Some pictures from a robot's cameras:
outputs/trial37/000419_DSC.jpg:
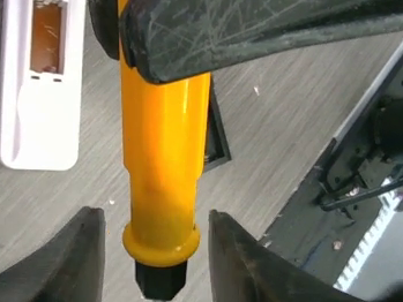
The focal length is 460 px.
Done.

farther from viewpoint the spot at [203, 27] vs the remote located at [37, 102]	The remote located at [37, 102].
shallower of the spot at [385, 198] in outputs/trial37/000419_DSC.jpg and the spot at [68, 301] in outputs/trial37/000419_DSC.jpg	The spot at [68, 301] in outputs/trial37/000419_DSC.jpg.
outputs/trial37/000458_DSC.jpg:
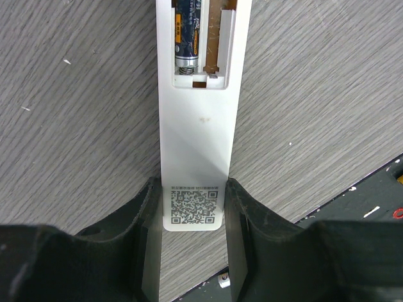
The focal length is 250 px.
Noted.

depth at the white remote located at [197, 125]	0.115 m.
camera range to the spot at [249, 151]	0.147 m.
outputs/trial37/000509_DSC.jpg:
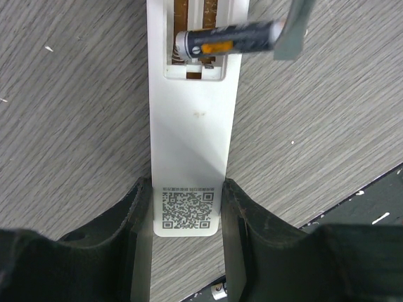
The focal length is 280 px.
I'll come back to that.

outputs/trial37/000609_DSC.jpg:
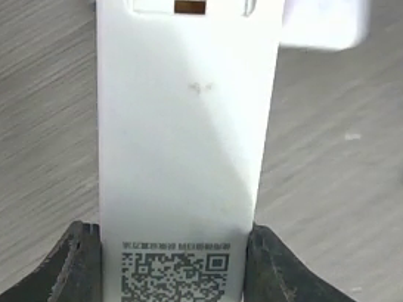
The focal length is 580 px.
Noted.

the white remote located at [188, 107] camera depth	0.115 m.
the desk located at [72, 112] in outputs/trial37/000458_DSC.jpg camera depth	0.129 m.
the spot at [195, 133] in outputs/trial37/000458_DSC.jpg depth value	0.117 m.
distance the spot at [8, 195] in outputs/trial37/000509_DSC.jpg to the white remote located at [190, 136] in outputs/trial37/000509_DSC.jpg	0.113 m.
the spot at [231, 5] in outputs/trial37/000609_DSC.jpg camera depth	0.107 m.
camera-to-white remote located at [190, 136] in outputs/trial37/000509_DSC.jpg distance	0.118 m.
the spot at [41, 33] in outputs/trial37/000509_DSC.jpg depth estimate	0.112 m.
